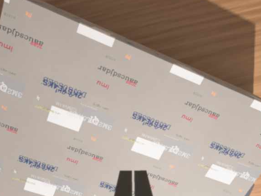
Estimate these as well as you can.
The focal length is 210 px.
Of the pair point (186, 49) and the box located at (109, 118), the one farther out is point (186, 49).
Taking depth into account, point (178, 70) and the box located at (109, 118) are 2.6 inches apart.
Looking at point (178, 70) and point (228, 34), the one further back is point (228, 34).
